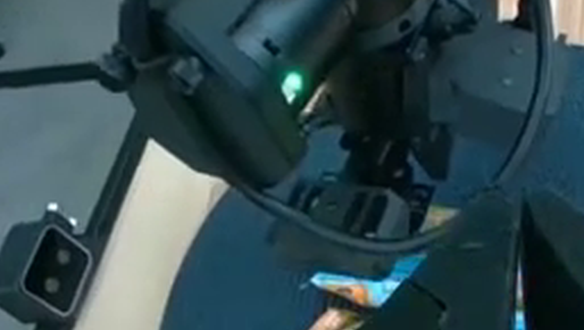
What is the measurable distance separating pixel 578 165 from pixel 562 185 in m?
0.017

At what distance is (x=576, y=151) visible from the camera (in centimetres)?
42.9

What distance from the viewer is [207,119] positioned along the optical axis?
24.9cm

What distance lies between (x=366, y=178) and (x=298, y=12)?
10.2 centimetres

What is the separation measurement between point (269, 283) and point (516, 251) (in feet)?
1.237

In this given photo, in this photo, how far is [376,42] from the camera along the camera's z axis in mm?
295

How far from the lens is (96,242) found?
20.50 inches

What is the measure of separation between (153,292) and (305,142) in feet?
0.834

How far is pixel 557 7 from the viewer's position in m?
0.507

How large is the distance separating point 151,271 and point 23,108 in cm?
166.6

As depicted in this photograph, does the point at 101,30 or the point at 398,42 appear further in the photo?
the point at 101,30

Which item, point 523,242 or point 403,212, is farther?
point 403,212

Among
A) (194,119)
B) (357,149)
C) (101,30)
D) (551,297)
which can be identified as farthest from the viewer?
(101,30)

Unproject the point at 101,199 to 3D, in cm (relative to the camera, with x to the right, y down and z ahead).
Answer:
(-12.5, 2.2, 54.9)

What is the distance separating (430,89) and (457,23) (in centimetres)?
3.1

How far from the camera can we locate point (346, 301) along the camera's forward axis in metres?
0.414

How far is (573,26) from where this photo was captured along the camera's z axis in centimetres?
49.1

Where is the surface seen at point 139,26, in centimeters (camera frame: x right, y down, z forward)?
(-4.5, -4.2, 23.6)

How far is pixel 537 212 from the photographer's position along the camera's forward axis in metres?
0.091

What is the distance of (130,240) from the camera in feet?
1.695

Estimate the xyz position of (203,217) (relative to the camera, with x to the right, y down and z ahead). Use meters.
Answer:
(-0.054, 0.033, 0.507)

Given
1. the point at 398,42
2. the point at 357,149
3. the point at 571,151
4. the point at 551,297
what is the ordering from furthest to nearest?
1. the point at 571,151
2. the point at 357,149
3. the point at 398,42
4. the point at 551,297

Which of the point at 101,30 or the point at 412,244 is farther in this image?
the point at 101,30
